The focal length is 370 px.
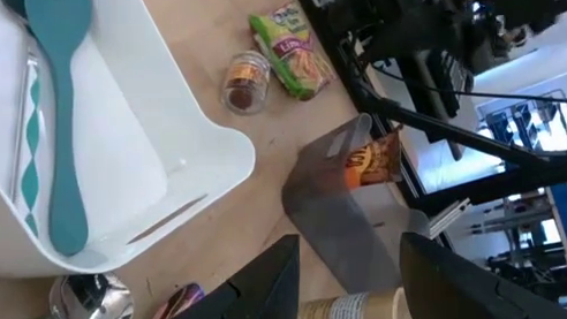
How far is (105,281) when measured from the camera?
0.204m

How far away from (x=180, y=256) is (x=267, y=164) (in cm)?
14.5

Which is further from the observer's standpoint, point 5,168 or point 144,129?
point 144,129

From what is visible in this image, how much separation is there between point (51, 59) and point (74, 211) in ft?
0.304

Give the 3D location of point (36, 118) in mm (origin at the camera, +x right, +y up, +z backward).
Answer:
(-137, 23, -220)

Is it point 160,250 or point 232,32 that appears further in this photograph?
point 232,32

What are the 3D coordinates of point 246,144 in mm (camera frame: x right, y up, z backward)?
(-24, 9, -245)

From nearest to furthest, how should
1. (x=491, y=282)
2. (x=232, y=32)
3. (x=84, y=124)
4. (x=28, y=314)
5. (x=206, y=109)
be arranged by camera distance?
(x=491, y=282) → (x=28, y=314) → (x=84, y=124) → (x=206, y=109) → (x=232, y=32)

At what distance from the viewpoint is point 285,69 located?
1.419 feet

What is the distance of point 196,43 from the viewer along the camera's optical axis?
0.362 m

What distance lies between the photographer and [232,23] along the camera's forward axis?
0.418m

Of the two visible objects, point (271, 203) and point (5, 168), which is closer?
point (5, 168)

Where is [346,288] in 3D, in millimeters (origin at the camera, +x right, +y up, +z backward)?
(73, -149, -419)

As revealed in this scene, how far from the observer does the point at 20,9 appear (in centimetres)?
22.9

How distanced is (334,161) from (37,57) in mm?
245

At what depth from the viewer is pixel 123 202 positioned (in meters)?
0.251

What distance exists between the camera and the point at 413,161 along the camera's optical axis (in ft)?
2.420

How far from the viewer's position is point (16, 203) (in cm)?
19.7

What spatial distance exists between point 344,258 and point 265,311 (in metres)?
0.343

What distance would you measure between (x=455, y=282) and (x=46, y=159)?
0.742 ft

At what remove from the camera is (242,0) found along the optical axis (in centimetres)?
45.1

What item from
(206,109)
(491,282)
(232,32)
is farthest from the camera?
(232,32)
